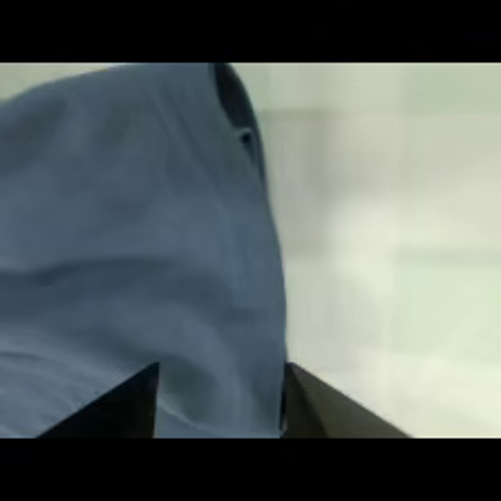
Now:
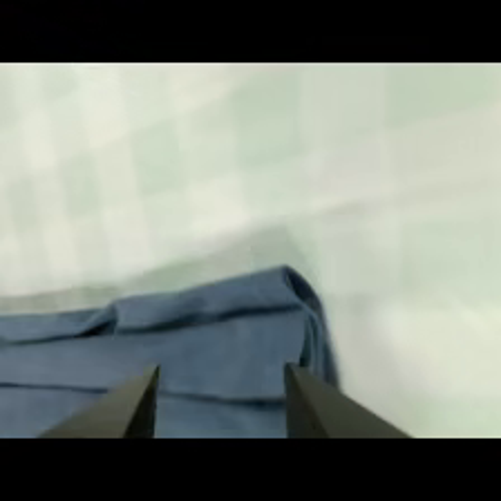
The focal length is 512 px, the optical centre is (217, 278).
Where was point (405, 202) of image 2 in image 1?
out of view
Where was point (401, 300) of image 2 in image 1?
[375, 117]
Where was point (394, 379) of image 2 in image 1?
[349, 229]
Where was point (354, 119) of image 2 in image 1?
out of view
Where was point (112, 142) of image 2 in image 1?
out of view
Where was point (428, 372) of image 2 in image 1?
[397, 218]
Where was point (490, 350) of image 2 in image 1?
[492, 184]
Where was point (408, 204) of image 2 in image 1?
out of view
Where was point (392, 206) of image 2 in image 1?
out of view
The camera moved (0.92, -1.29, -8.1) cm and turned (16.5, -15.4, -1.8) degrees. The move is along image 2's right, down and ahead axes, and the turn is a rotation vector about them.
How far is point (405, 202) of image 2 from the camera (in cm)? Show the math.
Same point in image 1: out of view, so can't triangulate
Depth ≈ 21.4 cm
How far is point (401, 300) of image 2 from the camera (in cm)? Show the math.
Same point in image 1: (375, 117)
Lens distortion: small
Without the rotation = (375, 117) rotated by (-16.5, 15.4, 1.8) degrees = (535, 267)
Disparity in x = 535 − 401 = 134 px
Pixels from centre = 535 − 217 = 318 px
Depth = (focal length × move right − pixels from centre × move ahead) / disparity = (512 × 0.92 − 318 × (-8.1)) / 134 = (471.04 − (-2575.8)) / 134 = 3046.84 / 134 = 22.7 cm
